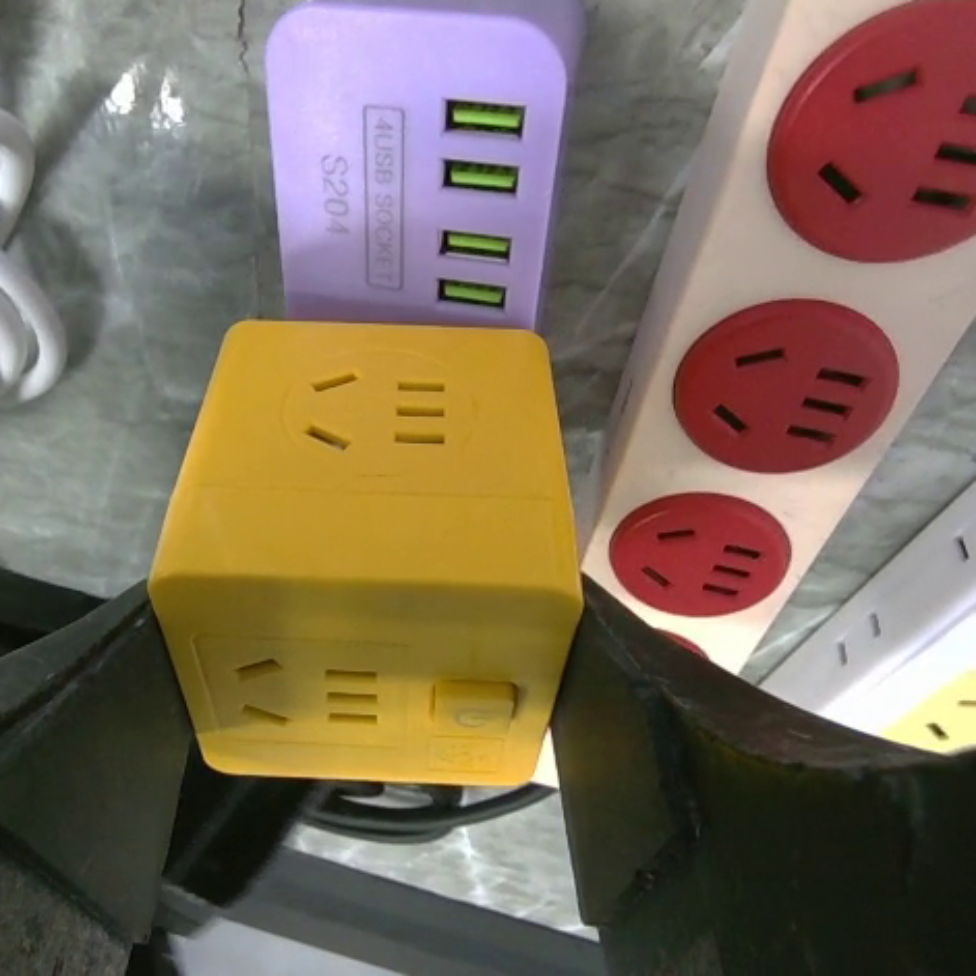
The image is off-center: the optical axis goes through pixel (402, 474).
Where is the yellow cube socket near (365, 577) located with respect to the camera? Answer as x, y, z in centimeters, with axes x right, y down, z forward.
(-0.5, 1.3, 10.6)

